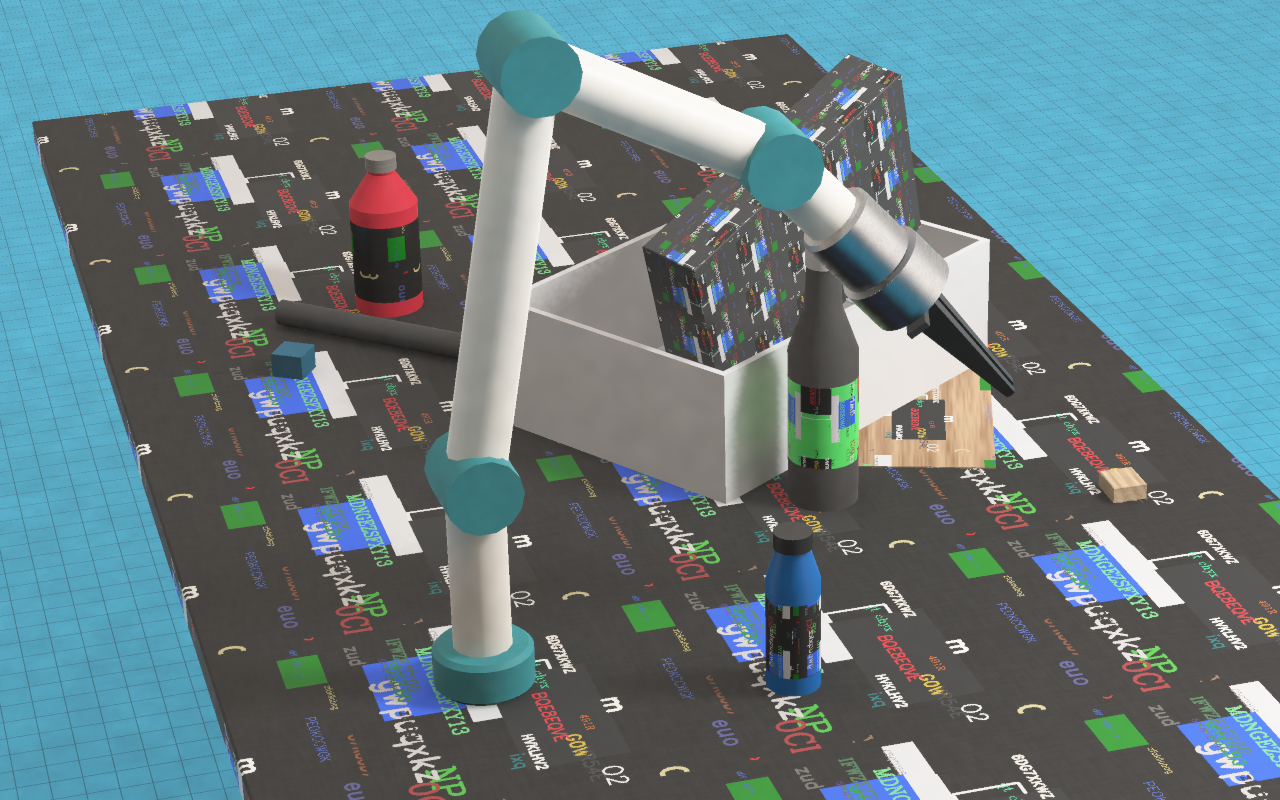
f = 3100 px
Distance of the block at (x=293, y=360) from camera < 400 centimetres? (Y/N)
Y.
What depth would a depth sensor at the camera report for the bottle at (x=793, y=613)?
About 232 centimetres.
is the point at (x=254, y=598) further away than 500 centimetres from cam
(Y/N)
N.
